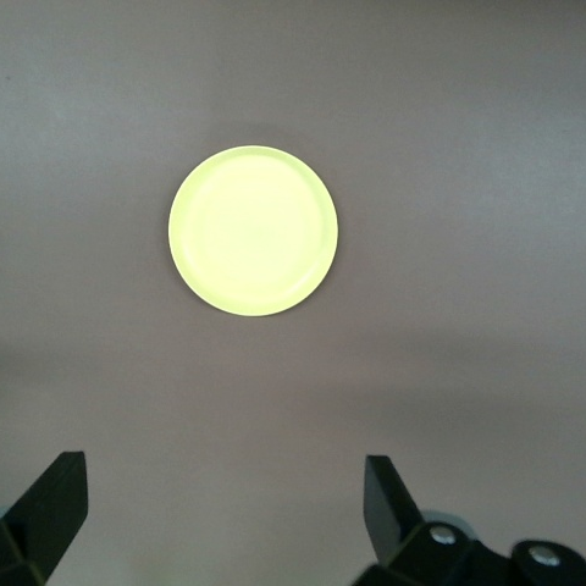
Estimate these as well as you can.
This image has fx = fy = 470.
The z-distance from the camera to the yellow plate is 528 mm.
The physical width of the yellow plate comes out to 187 mm.
